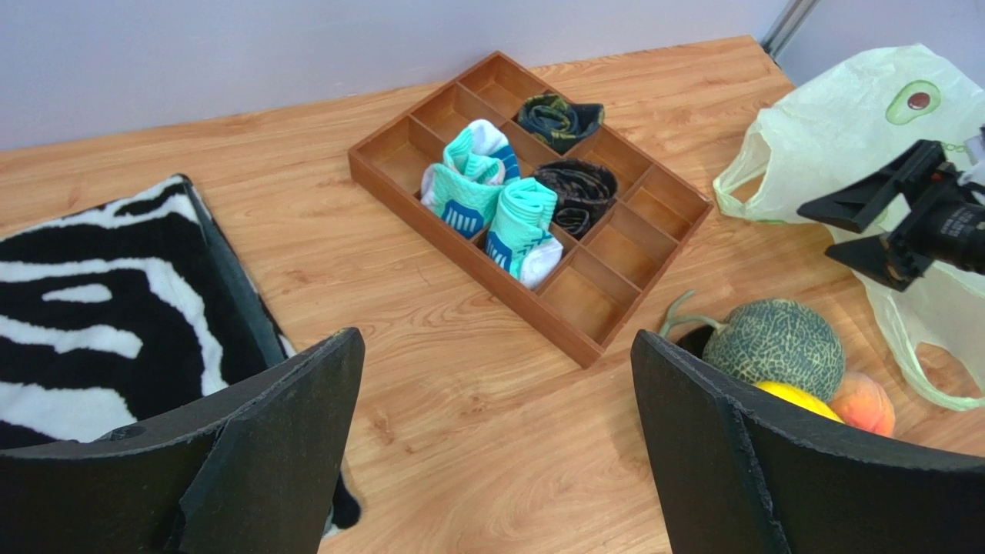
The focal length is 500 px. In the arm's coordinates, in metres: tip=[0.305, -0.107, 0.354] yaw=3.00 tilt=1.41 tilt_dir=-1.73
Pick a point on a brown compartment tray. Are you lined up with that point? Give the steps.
Brown compartment tray: at (579, 306)
Where the gripper would land if lowered vertically: (442, 496)
Offset right in the picture ~ 0.137 m
Offset up in the picture ~ 0.199 m
Picture right, in the arm's axes = (cos(yaw), sin(yaw)) = (cos(3.00), sin(3.00)) = (-0.990, 0.141)
Picture up, in the arm's axes = (-sin(yaw), cos(yaw)) = (-0.141, -0.990)
Move = offset right * picture right + offset up * picture up = 0.137 * (-0.990, 0.141) + 0.199 * (-0.141, -0.990) = (-0.164, -0.178) m
Goal = tip + move = (0.305, -0.107) + (-0.164, -0.178) = (0.141, -0.285) m
Length of the move = sqrt((-0.164)**2 + (-0.178)**2) = 0.242 m
Lined up (within 0.02 m)? 0.242 >= 0.02, so no
